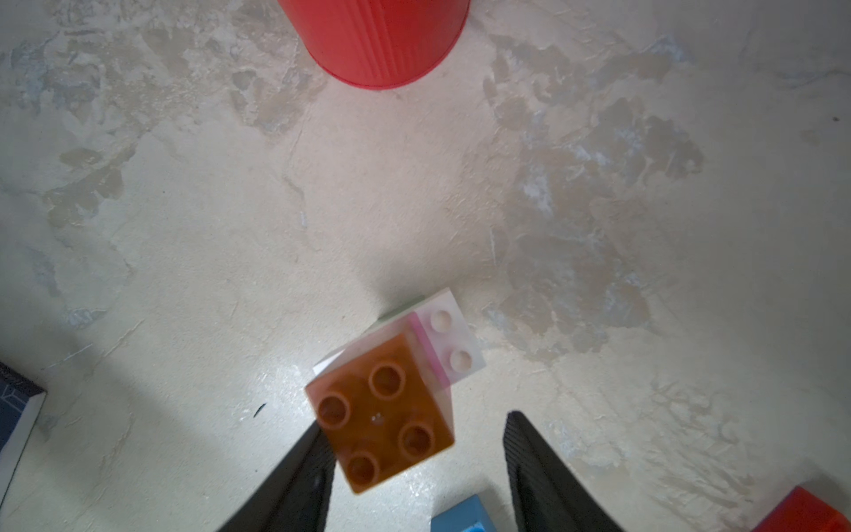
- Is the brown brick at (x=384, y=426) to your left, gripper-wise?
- Yes.
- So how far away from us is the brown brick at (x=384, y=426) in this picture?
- Around 3.3 inches.
